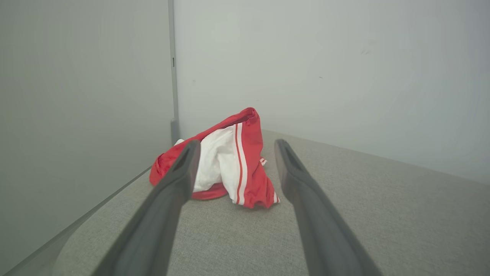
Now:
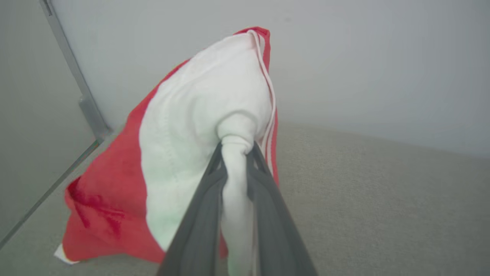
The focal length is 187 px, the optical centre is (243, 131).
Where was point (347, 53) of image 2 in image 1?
[355, 92]
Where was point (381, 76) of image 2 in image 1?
[382, 109]
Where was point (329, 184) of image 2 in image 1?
[337, 162]
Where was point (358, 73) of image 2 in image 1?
[365, 107]
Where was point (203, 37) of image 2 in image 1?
[256, 81]
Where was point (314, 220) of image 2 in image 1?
[325, 174]
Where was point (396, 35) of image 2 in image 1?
[389, 80]
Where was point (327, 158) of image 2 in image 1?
[338, 152]
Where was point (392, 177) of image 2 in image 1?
[385, 166]
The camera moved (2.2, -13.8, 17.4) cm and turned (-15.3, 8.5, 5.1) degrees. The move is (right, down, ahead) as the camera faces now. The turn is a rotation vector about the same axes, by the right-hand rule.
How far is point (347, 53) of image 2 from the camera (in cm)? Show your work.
Match in image 1: (355, 92)
Lens distortion: small
With the camera's turn undone = (355, 92) rotated by (15.3, -8.5, -5.1) degrees = (323, 31)
Disparity in x = 323 - 347 = -24 px
Pixels from centre = 323 - 243 = 80 px
Depth = (focal length * move right - pixels from centre * move ahead) / disparity = (187 * 2.2 - 80 * 17.4) / (-24) = (411.4 - 1392) / (-24) = -980.6 / (-24) = 40.9 cm
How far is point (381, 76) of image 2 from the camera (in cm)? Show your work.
Match in image 1: (382, 109)
Lens distortion: small
With the camera's turn undone = (382, 109) rotated by (15.3, -8.5, -5.1) degrees = (347, 49)
Disparity in x = 347 - 381 = -34 px
Pixels from centre = 347 - 243 = 104 px
Depth = (focal length * move right - pixels from centre * move ahead) / disparity = (187 * 2.2 - 104 * 17.4) / (-34) = (411.4 - 1809.6) / (-34) = -1398.2 / (-34) = 41.1 cm
